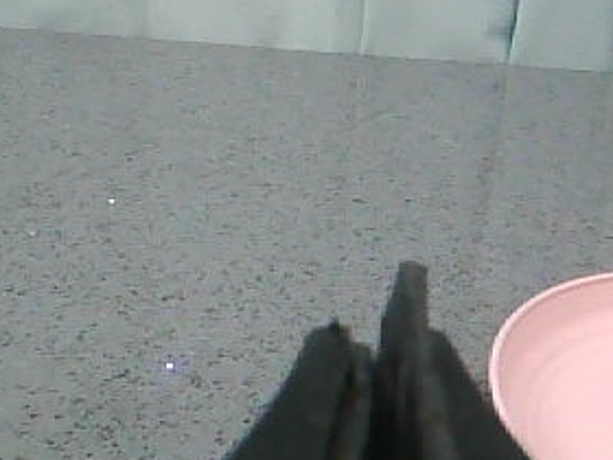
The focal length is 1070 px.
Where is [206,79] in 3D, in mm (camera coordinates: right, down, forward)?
(-67, -102, 729)

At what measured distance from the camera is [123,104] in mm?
680

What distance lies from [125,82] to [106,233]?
21.3 cm

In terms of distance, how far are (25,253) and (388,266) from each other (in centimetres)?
16.7

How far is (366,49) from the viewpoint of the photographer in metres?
0.810

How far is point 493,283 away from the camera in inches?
19.76

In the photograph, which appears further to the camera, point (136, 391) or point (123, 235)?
point (123, 235)

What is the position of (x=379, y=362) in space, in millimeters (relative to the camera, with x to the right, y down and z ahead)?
(9, 15, 125)

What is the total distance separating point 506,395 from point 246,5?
480 mm

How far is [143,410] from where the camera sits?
0.404m

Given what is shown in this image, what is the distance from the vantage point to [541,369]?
1.393 ft

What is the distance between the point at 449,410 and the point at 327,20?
0.725 meters

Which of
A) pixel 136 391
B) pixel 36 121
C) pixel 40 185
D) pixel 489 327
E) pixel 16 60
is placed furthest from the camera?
pixel 16 60

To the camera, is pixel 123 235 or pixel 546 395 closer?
pixel 546 395

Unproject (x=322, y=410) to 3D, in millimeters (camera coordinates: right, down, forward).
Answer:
(2, 16, 100)

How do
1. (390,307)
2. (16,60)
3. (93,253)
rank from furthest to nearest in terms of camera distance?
(16,60) → (93,253) → (390,307)

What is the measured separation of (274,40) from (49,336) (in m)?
0.418

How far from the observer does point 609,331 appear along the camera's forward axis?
45.0 cm

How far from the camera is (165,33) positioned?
806 mm

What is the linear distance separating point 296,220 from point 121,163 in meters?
0.113

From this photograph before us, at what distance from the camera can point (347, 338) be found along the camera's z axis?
11.8cm

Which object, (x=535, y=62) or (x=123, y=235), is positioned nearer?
(x=123, y=235)

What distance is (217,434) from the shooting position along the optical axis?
15.49 inches
